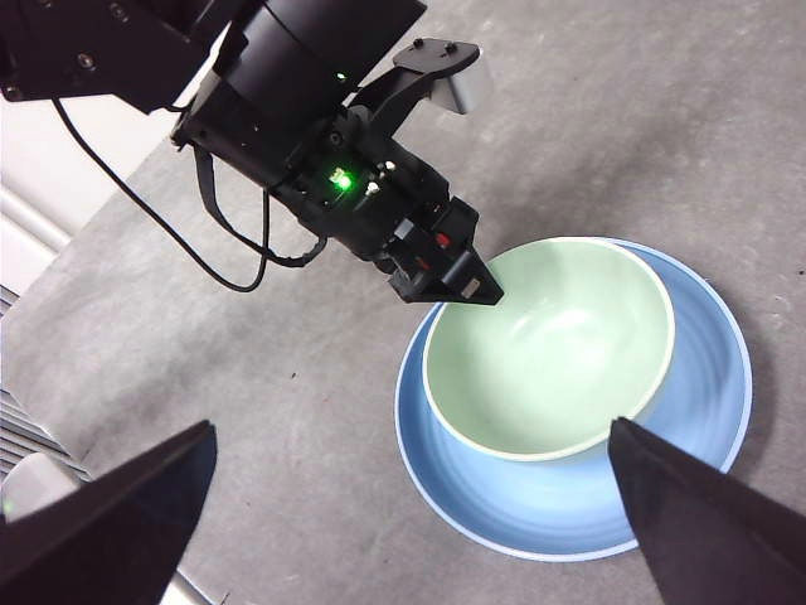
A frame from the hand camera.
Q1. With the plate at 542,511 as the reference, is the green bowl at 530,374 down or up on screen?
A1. Up

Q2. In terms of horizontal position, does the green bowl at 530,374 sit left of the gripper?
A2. No

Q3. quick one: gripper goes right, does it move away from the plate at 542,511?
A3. No

